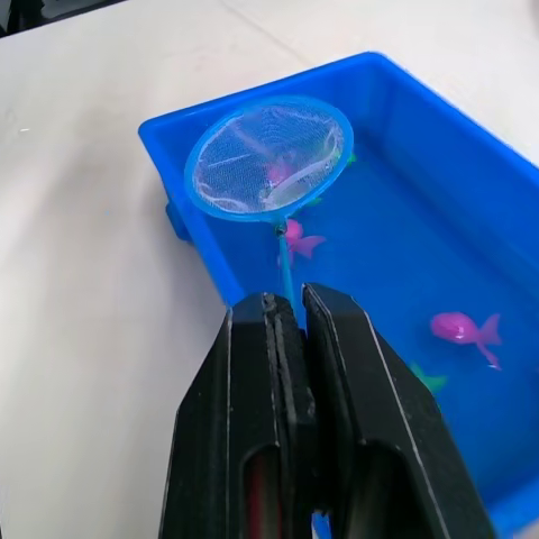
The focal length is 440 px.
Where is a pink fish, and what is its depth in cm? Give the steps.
Position in the image: (449, 326)
Edges: (445, 339), (501, 341)
Apparent size = √((501 - 445)² + (341 - 339)²) = 56 px
Real size ≈ 3.1 cm
Depth = focal length · real size / apparent size = 440 · 3.1 / 56 = 24.4 cm
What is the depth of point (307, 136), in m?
0.200
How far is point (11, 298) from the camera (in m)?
0.306
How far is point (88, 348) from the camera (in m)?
0.275
